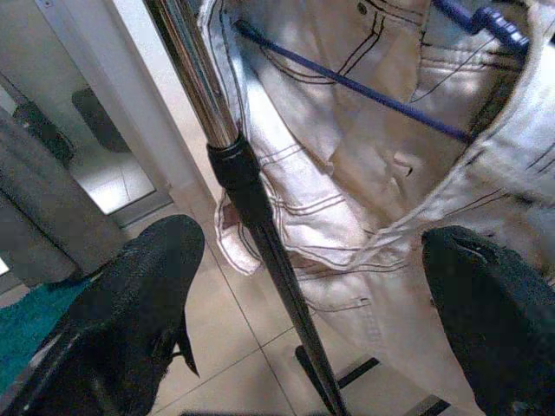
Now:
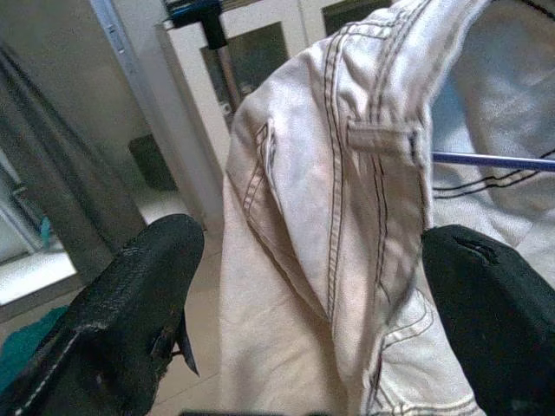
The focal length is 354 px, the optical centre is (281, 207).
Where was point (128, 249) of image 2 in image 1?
on the gripper
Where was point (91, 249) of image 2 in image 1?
[29, 244]
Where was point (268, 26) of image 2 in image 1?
out of view
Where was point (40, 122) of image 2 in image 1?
out of view
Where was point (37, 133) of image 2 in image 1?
out of view
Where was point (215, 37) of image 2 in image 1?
out of view
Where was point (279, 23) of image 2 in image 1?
out of view
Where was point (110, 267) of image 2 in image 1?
on the gripper
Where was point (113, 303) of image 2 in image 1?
on the gripper
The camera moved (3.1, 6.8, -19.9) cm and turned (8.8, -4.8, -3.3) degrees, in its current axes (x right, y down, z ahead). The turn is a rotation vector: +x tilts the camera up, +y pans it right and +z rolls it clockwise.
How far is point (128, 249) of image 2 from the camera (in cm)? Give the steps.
Match in image 1: it moves with the camera, so can't triangulate
Depth by eye ≈ 7.9 cm
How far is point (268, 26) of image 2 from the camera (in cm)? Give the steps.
Match in image 1: out of view, so can't triangulate
Depth by eye ≈ 89.5 cm
